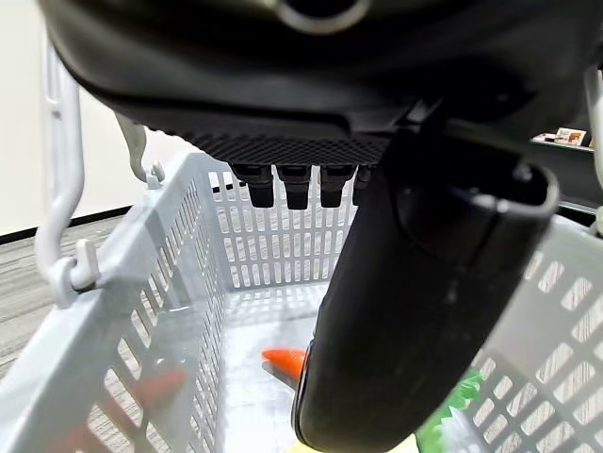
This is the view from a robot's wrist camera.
Prompt: Figure out whether the spot at pixel x=60, y=417 or the spot at pixel x=159, y=219 is nearer the camera.
Response: the spot at pixel x=60, y=417

Prompt: From the camera's viewpoint, is the spot at pixel x=509, y=296 closer in than the spot at pixel x=105, y=344? (yes/no)
Response: yes

Prompt: Which sits closer to the camera, the spot at pixel x=60, y=384 or the spot at pixel x=519, y=64, in this frame?
Response: the spot at pixel x=519, y=64

